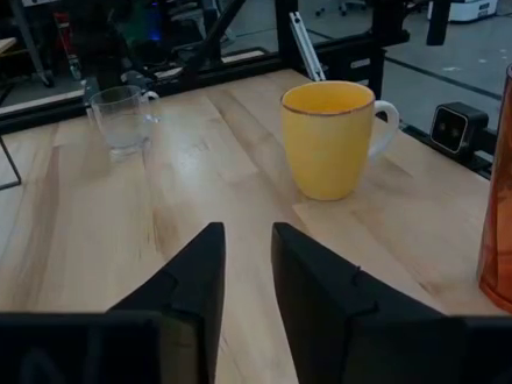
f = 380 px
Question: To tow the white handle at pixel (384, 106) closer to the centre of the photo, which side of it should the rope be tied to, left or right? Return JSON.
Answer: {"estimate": "left"}

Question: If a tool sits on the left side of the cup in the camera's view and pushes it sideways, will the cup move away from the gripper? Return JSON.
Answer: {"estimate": "yes"}

